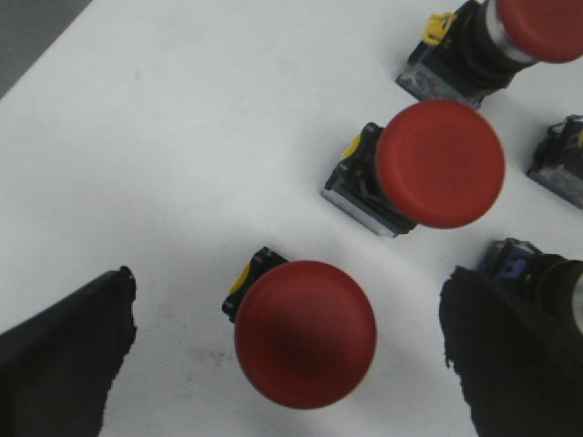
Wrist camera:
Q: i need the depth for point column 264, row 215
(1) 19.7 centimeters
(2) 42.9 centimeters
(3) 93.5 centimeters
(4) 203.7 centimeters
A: (1) 19.7 centimeters
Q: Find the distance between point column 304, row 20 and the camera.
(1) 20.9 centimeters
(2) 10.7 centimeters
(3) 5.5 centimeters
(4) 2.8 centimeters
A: (1) 20.9 centimeters
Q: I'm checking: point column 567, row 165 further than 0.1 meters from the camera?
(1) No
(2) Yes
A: (2) Yes
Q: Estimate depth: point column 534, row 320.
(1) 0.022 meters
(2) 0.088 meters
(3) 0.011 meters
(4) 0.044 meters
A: (2) 0.088 meters
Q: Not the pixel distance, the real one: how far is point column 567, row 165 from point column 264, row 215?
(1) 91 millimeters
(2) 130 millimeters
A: (2) 130 millimeters
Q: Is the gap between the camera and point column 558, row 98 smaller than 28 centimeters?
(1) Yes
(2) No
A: (1) Yes
